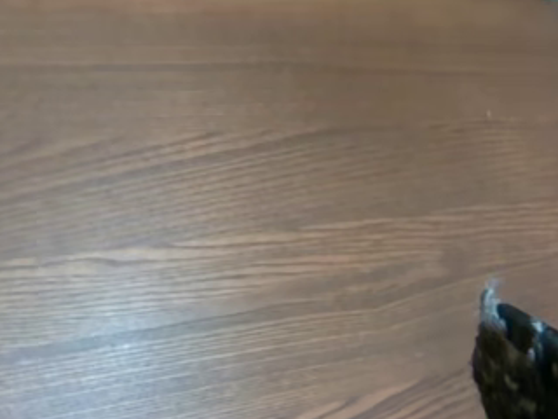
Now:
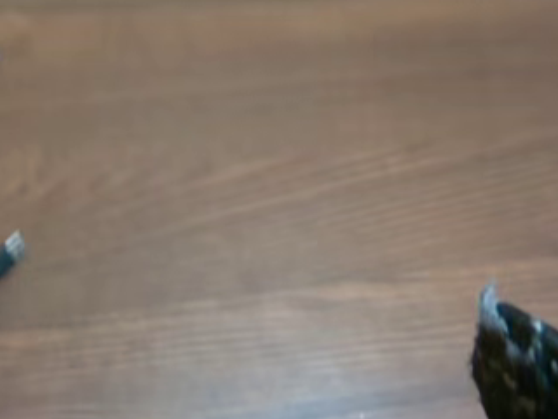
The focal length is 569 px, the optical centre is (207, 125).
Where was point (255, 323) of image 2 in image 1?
[60, 278]
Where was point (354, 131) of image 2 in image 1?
[166, 115]
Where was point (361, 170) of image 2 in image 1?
[164, 151]
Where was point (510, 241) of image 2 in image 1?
[259, 219]
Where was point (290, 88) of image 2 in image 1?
[120, 66]
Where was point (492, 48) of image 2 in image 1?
[294, 43]
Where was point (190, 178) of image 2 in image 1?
[22, 150]
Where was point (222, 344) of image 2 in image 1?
[33, 294]
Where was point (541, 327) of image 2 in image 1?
on the gripper
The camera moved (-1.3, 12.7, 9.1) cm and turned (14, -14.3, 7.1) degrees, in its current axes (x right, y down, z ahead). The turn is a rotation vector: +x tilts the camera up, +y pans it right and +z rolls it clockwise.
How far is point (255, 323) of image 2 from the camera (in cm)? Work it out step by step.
Same point in image 1: (60, 278)
Lens distortion: small
Without the rotation = (60, 278) rotated by (-14, 14.3, -7.1) degrees = (228, 444)
Disparity in y = 444 − 323 = 121 px
Pixels from centre = 444 − 125 = 319 px
Depth = (focal length × move down − pixels from centre × move ahead) ÷ disparity = (569 × 12.7 − 319 × 9.1) ÷ 121 = (7226.3 − 2902.9) ÷ 121 = 4323.4 ÷ 121 = 35.7 cm
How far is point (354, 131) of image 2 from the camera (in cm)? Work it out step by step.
Same point in image 1: (166, 115)
Lens distortion: small
Without the rotation = (166, 115) rotated by (-14, 14.3, -7.1) degrees = (318, 254)
Disparity in y = 254 − 131 = 123 px
Pixels from centre = 254 − 125 = 129 px
Depth = (focal length × move down − pixels from centre × move ahead) ÷ disparity = (569 × 12.7 − 129 × 9.1) ÷ 123 = (7226.3 − 1173.9) ÷ 123 = 6052.4 ÷ 123 = 49.2 cm
